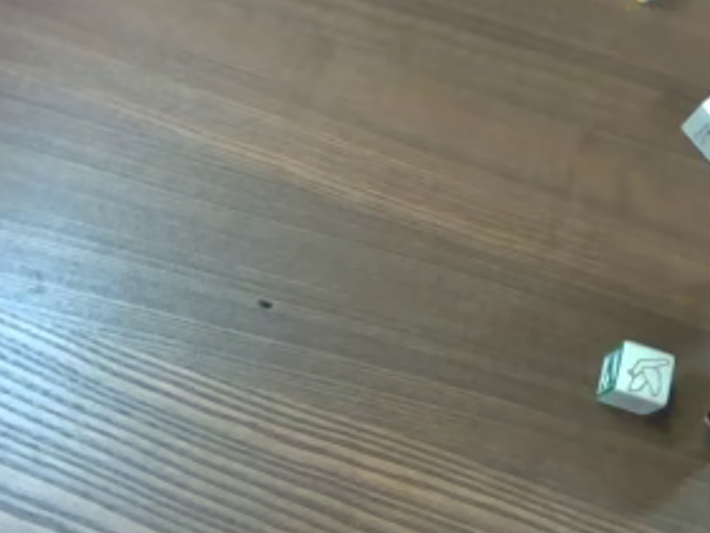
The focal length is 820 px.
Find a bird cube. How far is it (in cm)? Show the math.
Location: (635, 372)
Opposite edges: (602, 368), (670, 387)
Apparent size = sqrt((670 - 602)^2 + (387 - 368)^2) = 71 px
Real size ≈ 3.7 cm
Depth = focal length * real size / apparent size = 820 * 3.7 / 71 = 42.7 cm
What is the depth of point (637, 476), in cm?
45.6
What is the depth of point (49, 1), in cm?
46.9
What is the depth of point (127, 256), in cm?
43.7
